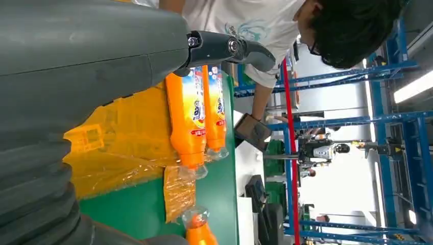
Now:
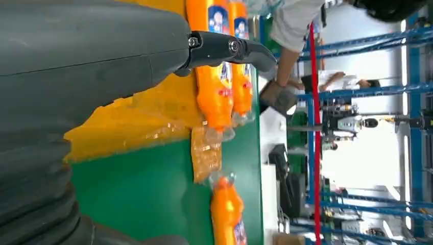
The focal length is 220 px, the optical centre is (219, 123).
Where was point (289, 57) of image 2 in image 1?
[264, 93]
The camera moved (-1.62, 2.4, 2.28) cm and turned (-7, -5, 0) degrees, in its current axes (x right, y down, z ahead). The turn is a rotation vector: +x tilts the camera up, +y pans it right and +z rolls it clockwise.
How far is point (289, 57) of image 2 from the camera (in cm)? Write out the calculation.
Same point in image 1: (264, 93)
Lens distortion: small
Without the rotation = (264, 93) rotated by (7, 5, 0) degrees = (286, 64)
Shift in y = 64 - 57 = 7 px, too small to triangulate
Depth by eye ≈ 97.8 cm
